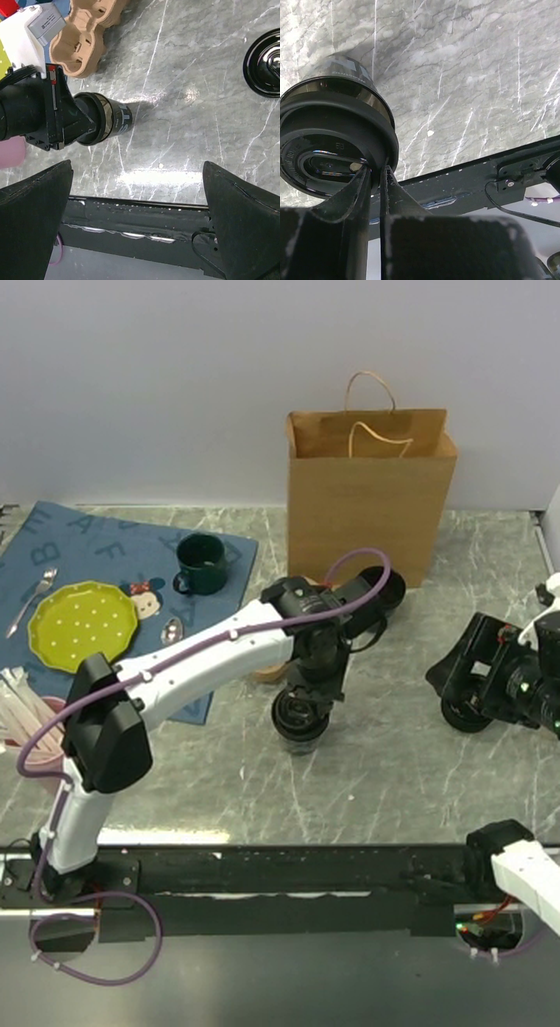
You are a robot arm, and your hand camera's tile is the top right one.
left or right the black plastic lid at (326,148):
left
